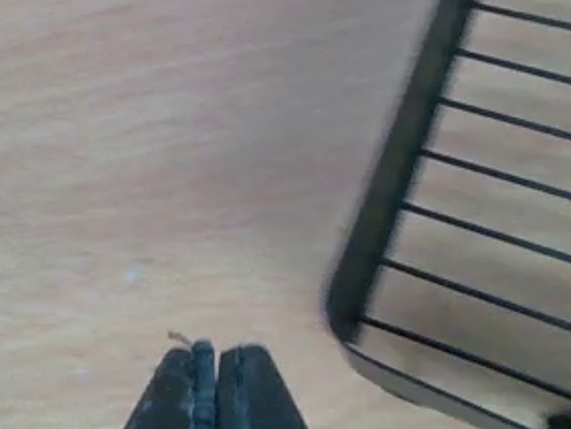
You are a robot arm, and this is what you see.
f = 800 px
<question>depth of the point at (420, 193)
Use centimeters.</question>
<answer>I'd estimate 26.1 cm.</answer>
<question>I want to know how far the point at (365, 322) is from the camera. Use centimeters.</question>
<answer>Somewhere near 25.2 cm.</answer>
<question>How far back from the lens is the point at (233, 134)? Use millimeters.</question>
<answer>Roughly 275 mm from the viewpoint.</answer>
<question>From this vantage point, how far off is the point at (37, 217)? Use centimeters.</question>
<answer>I'd estimate 27.7 cm.</answer>
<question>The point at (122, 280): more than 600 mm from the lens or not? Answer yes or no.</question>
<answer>No</answer>
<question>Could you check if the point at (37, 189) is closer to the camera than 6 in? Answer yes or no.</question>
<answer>No</answer>
